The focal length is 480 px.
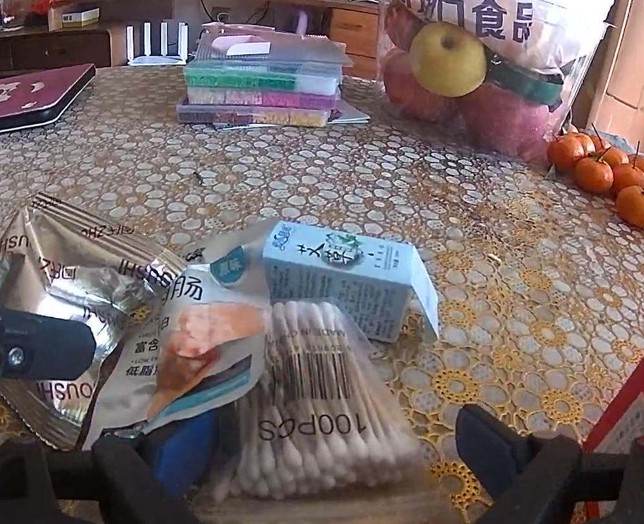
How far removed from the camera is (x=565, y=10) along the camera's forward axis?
299 millimetres

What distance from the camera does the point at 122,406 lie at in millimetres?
151

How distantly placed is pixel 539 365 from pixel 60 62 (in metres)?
2.057

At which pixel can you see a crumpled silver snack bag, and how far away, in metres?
[73, 272], 0.167 metres

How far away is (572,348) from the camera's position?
20.9 cm

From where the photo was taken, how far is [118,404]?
15.2cm

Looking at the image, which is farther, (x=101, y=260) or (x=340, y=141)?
(x=340, y=141)

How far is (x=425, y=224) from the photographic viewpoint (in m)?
0.286

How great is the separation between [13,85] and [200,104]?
25.6 cm

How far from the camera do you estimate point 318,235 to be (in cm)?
20.1

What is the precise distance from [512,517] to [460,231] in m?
0.239

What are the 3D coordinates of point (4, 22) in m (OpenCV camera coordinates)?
(-1.518, -1.175, 1.713)

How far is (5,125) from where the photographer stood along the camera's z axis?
0.356 metres

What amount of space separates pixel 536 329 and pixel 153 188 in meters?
0.240

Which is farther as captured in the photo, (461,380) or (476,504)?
(461,380)

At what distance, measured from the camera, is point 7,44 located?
1.628 meters

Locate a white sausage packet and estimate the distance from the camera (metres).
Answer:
(196, 343), 0.156 metres

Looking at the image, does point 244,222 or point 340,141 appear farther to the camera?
point 340,141

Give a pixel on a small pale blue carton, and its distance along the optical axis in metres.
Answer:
(343, 279), 0.185 metres

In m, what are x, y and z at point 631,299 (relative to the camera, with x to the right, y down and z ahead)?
(0.188, 0.019, 0.248)
